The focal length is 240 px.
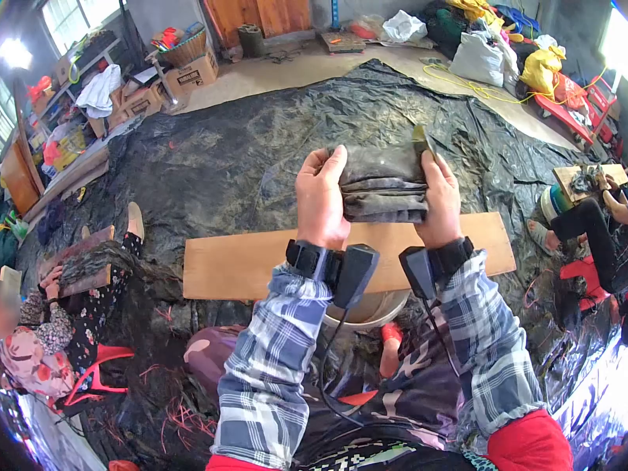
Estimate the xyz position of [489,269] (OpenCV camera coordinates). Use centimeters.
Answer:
(45.2, 9.0, 50.0)

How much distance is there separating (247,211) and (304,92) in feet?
3.155

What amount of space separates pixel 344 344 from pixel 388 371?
0.657 feet

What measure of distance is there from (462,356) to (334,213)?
0.889ft

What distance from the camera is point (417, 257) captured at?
0.270 metres

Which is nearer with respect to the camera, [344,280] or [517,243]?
[344,280]

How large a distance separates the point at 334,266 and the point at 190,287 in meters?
0.469

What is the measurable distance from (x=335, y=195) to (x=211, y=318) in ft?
2.839

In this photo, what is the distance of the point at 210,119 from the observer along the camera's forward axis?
1431mm

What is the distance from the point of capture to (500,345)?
221 millimetres

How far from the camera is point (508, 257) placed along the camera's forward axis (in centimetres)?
51.0

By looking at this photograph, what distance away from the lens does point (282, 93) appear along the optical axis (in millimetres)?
1484

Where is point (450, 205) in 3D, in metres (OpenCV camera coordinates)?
(0.165, -0.036, 0.256)

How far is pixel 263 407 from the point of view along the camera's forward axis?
216mm

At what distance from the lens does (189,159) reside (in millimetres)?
1294

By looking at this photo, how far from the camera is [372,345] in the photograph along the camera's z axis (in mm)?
817

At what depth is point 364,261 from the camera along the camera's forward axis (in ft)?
0.781

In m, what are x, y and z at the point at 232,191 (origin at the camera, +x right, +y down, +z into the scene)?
(-0.407, -0.220, 1.142)

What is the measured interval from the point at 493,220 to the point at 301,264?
0.599 metres
